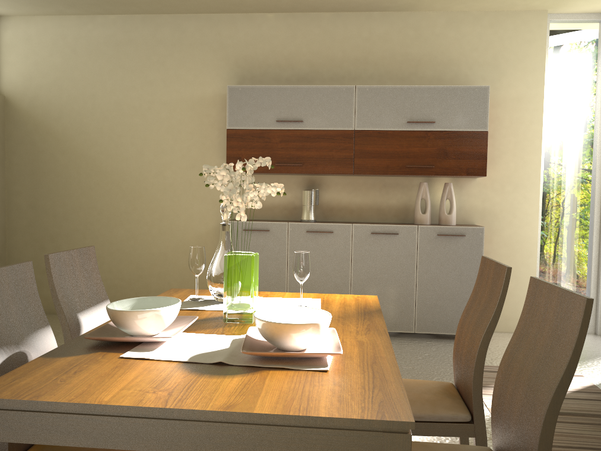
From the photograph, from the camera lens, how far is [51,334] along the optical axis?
1.79 meters

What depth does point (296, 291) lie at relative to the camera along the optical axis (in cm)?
479

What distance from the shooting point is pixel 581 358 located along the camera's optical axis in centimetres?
423

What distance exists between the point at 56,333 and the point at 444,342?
3.41m

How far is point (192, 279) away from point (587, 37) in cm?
440

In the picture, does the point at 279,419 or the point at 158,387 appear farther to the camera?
the point at 158,387

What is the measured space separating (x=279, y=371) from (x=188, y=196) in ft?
13.1

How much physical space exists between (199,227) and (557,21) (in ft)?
12.9

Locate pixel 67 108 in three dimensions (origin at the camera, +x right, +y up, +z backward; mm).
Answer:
(-2321, 1170, -5251)

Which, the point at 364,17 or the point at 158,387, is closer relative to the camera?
the point at 158,387

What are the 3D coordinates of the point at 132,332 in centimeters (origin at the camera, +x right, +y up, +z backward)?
(-52, -33, -163)

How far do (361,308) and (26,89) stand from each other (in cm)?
463

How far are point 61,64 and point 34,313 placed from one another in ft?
13.9

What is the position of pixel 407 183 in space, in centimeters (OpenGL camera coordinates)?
(101, 40, -499)

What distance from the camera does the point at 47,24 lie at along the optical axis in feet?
17.1

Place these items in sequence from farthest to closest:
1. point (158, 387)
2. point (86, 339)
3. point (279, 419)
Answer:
point (86, 339)
point (158, 387)
point (279, 419)

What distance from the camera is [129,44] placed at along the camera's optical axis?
5161 mm

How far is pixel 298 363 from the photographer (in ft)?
4.75

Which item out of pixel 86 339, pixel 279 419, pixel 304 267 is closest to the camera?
pixel 279 419

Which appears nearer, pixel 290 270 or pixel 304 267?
pixel 304 267

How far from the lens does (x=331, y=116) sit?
4.68 meters

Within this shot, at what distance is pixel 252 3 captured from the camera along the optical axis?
4.78 meters

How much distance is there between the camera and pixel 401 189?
197 inches
